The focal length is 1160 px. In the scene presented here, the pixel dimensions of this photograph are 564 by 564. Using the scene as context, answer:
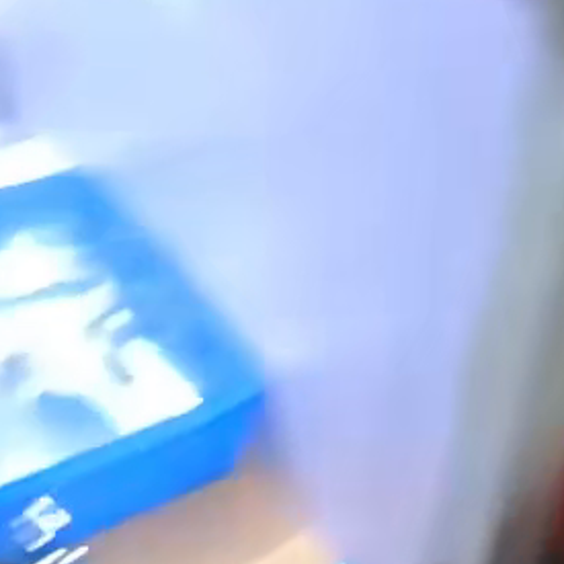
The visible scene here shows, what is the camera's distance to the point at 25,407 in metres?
0.92

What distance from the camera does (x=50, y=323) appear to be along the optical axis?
3.231 feet

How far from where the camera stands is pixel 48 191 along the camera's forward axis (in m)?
1.01

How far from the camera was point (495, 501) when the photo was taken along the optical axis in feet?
1.82

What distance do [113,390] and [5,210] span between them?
190 millimetres

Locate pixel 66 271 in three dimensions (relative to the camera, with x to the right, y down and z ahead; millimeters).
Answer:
(-182, -10, 1014)

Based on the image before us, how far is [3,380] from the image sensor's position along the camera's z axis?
0.94m

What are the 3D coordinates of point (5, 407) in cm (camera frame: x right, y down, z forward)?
(-20.9, 9.4, 91.7)

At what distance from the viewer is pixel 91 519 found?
80.8 cm

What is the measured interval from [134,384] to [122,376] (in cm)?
1.5

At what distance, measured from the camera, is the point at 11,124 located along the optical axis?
1.16 meters

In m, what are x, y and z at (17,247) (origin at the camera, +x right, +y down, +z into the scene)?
(-0.218, -0.030, 0.993)

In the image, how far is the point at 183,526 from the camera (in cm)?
99.4

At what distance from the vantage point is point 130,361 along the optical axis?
94.4 cm
